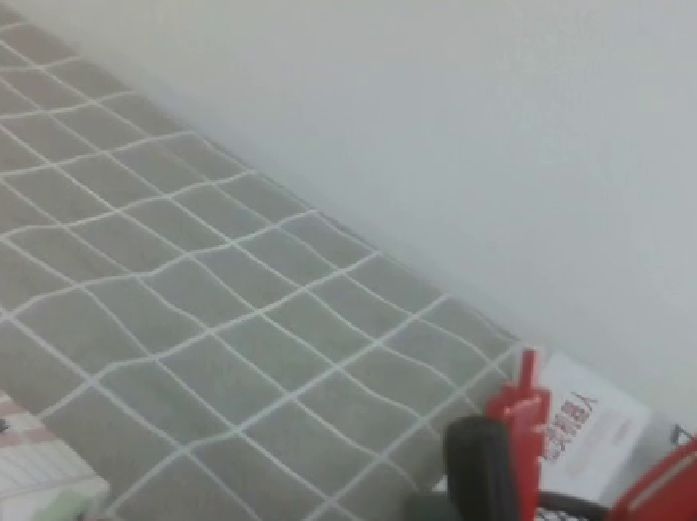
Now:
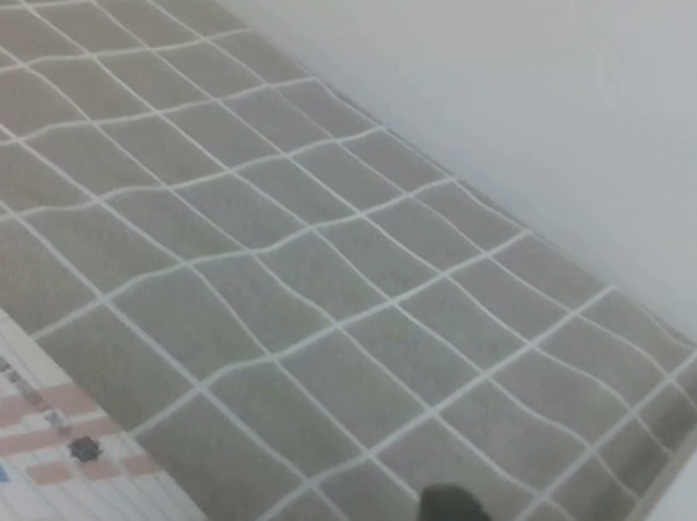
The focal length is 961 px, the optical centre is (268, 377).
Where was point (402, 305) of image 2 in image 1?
[267, 314]
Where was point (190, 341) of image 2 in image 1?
[83, 346]
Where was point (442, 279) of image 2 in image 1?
[302, 293]
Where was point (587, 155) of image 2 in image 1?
[420, 186]
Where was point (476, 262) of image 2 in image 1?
[331, 278]
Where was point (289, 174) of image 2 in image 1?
[169, 212]
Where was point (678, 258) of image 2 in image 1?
[499, 268]
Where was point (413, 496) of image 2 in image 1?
[273, 460]
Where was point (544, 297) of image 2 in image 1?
[390, 304]
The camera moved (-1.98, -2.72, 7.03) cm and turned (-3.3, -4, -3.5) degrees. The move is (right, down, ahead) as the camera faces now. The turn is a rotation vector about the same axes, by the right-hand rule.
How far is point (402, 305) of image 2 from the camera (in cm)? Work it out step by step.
In image 1: (267, 314)
Lens distortion: small
With the camera's turn undone = (267, 314) rotated by (3.3, 4, 3.5) degrees = (340, 260)
Disparity in x = 340 - 402 = -62 px
Pixels from centre = 340 - 268 = 72 px
Depth = (focal length · move right - pixels from centre · move ahead) / disparity = (961 · (-1.98) - 72 · 7.03) / (-62) = (-1902.78 - 506.16) / (-62) = -2408.94 / (-62) = 38.9 cm
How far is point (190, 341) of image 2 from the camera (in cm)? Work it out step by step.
In image 1: (83, 346)
Lens distortion: small
With the camera's turn undone = (83, 346) rotated by (3.3, 4, 3.5) degrees = (155, 282)
Disparity in y = 282 - 341 = -59 px
Pixels from centre = 282 - 377 = -95 px
Depth = (focal length · move down - pixels from centre · move ahead) / disparity = (961 · (-2.72) - (-95) · 7.03) / (-59) = (-2613.92 - (-667.85)) / (-59) = -1946.07 / (-59) = 33.0 cm
